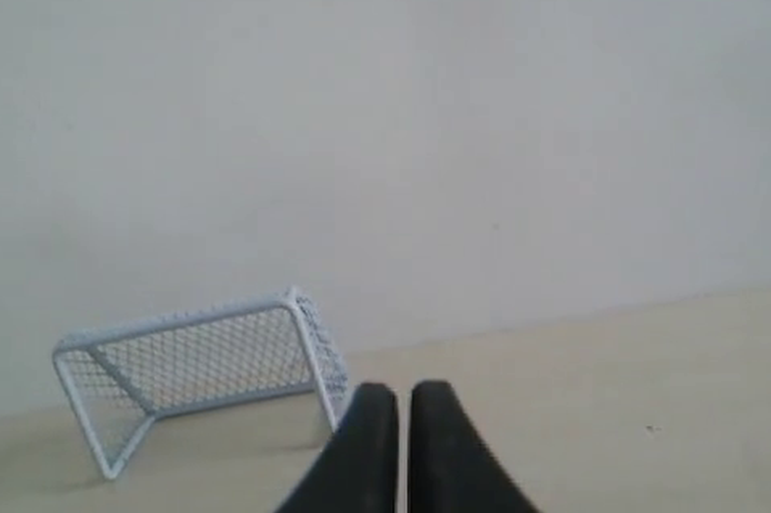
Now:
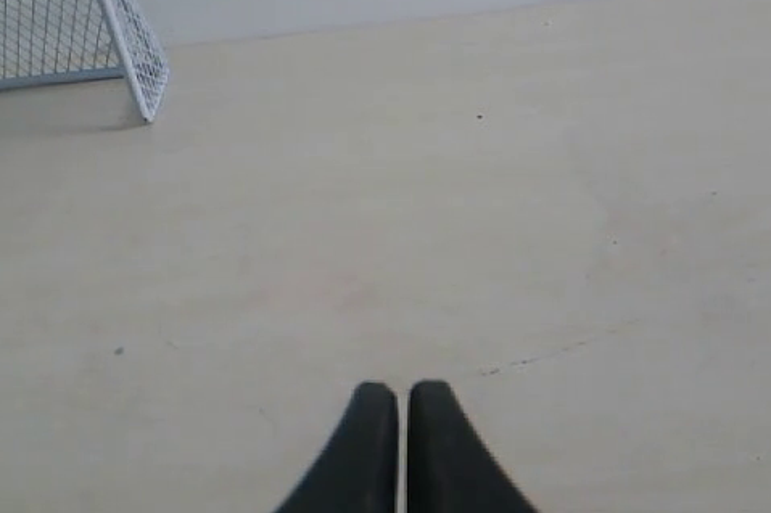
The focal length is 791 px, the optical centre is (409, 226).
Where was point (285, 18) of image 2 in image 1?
[453, 328]
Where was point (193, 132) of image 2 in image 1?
hidden
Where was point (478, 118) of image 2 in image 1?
[646, 429]
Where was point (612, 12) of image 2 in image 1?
[767, 306]
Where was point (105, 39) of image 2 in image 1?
[300, 361]
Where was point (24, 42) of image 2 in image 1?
[234, 366]
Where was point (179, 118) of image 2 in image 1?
hidden
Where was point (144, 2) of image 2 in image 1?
[331, 323]
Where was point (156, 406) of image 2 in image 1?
out of view
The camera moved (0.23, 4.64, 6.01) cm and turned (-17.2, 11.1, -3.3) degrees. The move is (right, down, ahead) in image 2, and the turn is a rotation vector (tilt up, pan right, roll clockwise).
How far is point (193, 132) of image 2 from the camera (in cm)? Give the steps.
In image 1: hidden, so can't triangulate
Estimated depth ≈ 55.9 cm
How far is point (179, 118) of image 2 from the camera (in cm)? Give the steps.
In image 1: hidden, so can't triangulate
Estimated depth ≈ 58.0 cm
